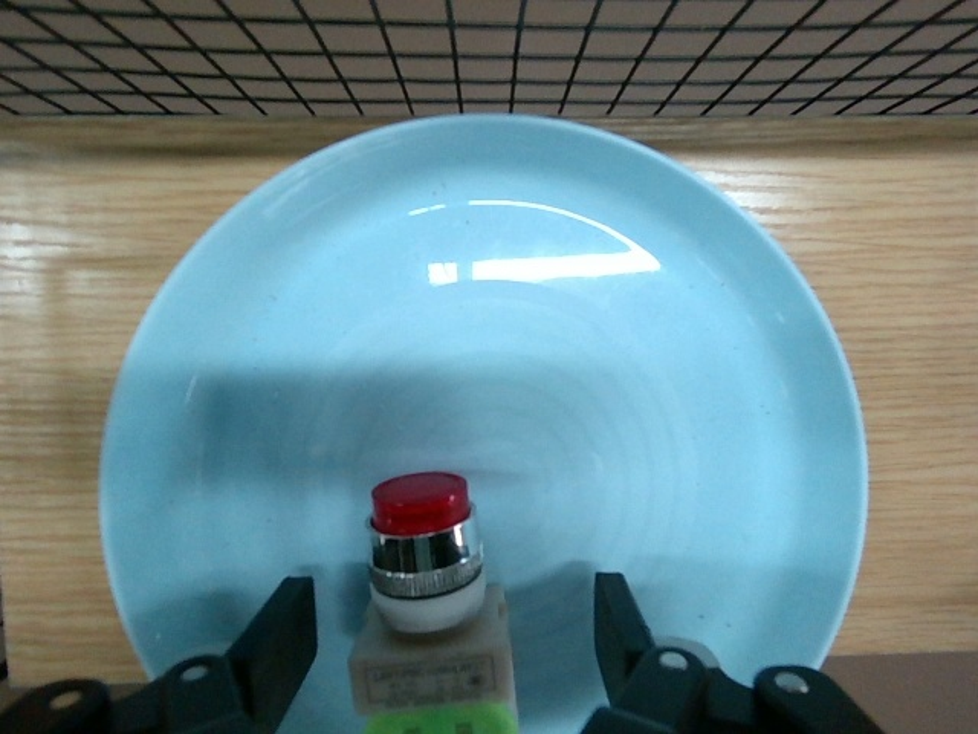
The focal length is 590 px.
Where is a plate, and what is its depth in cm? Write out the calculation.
Pixel: (642, 398)
Opposite edges: (106, 424), (862, 424)
Span in the image = 862 - 106 = 756 px
True span ≈ 18.7 cm
Depth = focal length * true span / span in the image = 590 * 18.7 / 756 = 14.6 cm
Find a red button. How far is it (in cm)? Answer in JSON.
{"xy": [425, 589], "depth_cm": 13.7}
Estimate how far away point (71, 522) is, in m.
0.162
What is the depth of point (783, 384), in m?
0.159
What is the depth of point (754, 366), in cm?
16.0
